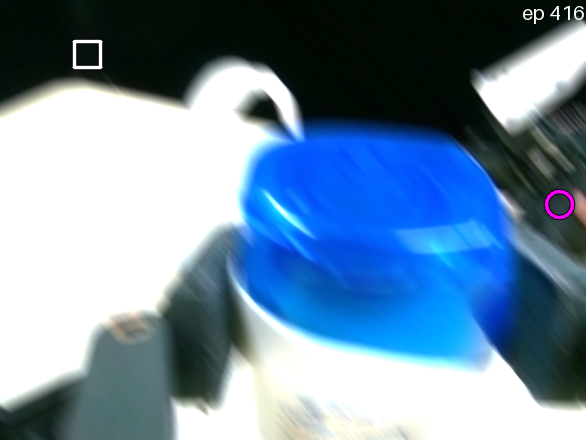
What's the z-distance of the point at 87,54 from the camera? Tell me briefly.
Somewhere near 1291mm.

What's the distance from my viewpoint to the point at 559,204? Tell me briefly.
Close to 239mm.

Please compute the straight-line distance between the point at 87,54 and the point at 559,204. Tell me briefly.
Close to 1391mm.

